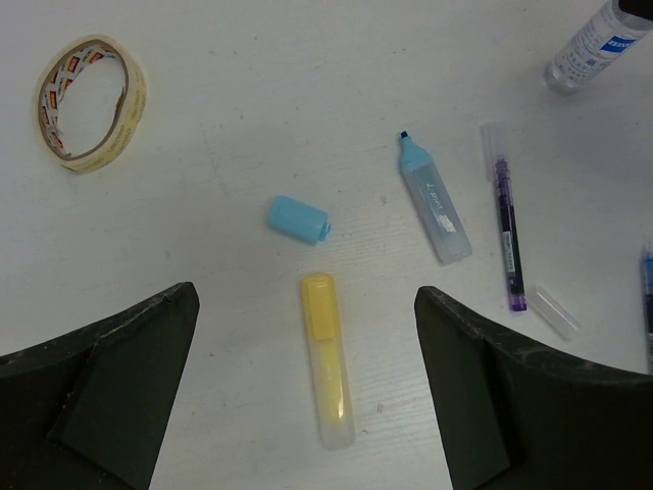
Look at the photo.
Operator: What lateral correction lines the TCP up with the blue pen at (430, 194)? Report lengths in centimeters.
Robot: Something like 8.4 cm to the right.
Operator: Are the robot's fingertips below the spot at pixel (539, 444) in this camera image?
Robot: No.
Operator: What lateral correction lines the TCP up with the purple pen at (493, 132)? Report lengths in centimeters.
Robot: Something like 13.8 cm to the right.
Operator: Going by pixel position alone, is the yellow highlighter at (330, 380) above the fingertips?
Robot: No.
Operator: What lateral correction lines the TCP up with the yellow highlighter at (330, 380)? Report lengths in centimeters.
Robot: Something like 1.3 cm to the right.
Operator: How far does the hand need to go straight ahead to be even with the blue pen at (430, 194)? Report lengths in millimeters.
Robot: 132 mm or so.
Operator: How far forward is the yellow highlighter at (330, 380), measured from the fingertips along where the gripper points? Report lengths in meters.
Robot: Roughly 0.023 m ahead of the tips.
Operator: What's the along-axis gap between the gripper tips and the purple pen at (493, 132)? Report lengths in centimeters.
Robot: Roughly 18.3 cm ahead of the tips.
